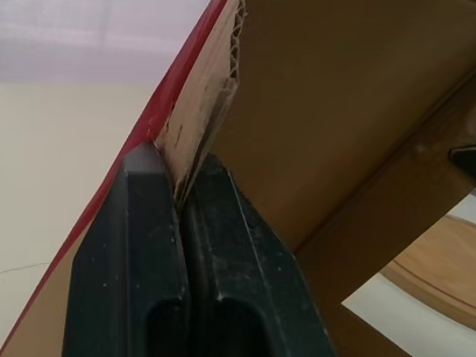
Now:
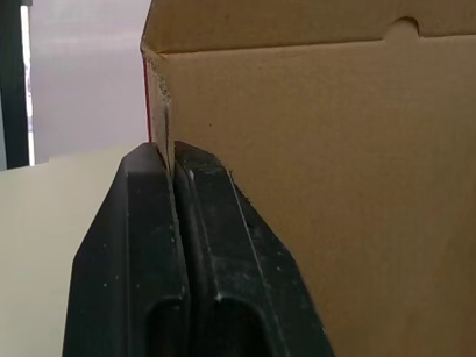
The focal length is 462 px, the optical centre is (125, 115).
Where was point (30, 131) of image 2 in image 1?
out of view
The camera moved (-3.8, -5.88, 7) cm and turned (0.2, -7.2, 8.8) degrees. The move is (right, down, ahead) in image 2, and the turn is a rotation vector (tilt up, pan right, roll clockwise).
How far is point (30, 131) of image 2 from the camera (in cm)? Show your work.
Match in image 1: out of view, so can't triangulate
Estimated depth ≈ 71.7 cm
